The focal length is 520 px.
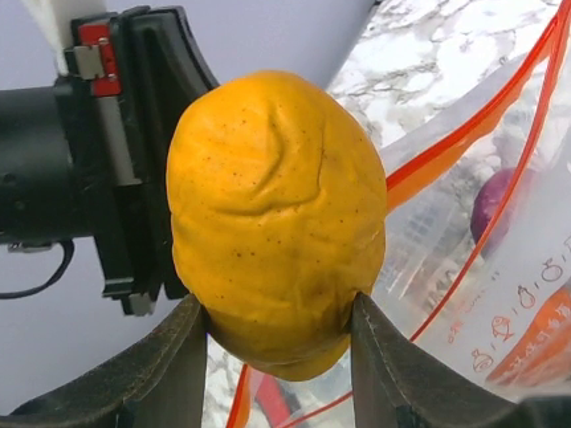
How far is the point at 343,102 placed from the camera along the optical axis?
67.7cm

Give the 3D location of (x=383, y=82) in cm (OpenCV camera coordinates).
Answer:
(12.0, -15.9, 63.7)

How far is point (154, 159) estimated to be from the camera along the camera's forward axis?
174mm

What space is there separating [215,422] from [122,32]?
0.494 m

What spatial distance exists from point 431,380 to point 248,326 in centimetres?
6.1

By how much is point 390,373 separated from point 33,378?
0.693 metres

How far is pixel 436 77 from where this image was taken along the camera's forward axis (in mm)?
575

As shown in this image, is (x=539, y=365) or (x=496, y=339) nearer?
(x=496, y=339)

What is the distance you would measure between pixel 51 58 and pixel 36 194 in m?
0.479

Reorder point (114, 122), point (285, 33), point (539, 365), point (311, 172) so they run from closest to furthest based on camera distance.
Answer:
1. point (311, 172)
2. point (114, 122)
3. point (539, 365)
4. point (285, 33)

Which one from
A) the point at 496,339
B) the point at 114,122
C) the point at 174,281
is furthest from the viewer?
the point at 496,339

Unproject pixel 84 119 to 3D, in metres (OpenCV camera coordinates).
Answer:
(-0.061, -0.028, 0.161)

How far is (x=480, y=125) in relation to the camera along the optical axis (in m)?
0.193

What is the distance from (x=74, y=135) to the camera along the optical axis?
0.163 metres

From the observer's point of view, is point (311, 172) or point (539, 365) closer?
point (311, 172)

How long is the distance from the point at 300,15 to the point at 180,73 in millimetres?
616

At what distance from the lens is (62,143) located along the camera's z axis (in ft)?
0.578

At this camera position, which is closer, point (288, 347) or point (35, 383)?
point (288, 347)

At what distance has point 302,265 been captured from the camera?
12.9cm

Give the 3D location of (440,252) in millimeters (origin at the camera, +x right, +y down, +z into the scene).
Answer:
(137, 34, 455)

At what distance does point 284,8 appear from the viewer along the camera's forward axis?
722 millimetres

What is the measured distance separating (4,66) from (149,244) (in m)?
0.487

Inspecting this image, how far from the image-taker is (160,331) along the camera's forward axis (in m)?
0.114
